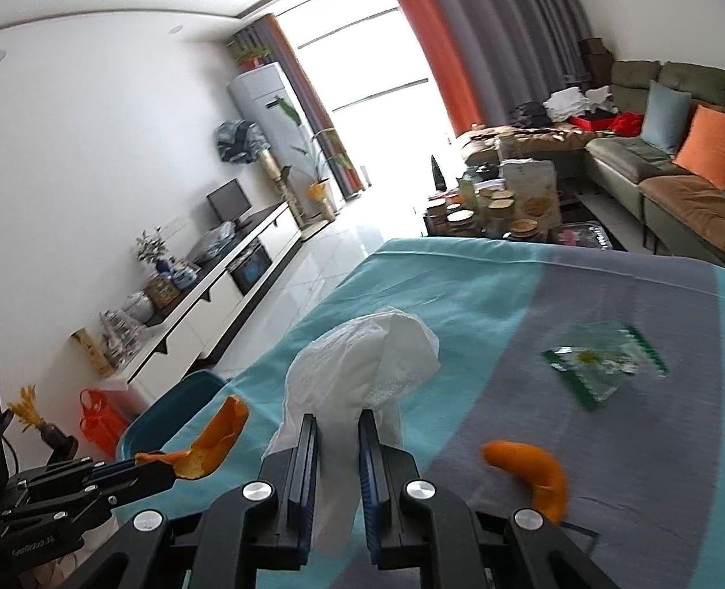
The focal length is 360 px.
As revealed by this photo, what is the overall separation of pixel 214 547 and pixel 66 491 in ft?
0.524

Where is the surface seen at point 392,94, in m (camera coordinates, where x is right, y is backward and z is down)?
(0.356, -3.430, -2.180)

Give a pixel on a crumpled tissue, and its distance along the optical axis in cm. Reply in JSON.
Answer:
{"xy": [361, 358], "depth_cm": 13.0}

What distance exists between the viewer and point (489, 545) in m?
0.060

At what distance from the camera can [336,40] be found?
312.3cm

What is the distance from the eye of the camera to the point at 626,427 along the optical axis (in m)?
0.152

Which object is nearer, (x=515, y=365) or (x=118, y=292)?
(x=515, y=365)

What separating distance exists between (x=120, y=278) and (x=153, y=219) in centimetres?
50.9

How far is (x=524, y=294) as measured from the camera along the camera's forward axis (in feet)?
0.911

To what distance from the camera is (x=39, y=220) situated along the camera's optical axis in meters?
1.294

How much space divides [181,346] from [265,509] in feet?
6.260

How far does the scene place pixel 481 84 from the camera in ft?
9.755

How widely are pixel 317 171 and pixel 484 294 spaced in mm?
3376

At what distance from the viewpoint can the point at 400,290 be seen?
0.350m

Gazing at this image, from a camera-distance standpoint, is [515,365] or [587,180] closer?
[515,365]

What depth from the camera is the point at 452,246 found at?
379mm

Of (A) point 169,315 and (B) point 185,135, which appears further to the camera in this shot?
(B) point 185,135

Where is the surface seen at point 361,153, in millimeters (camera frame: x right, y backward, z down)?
(6, -3869, -1627)

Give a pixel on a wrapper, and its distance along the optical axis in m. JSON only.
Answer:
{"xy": [604, 365], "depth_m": 0.192}
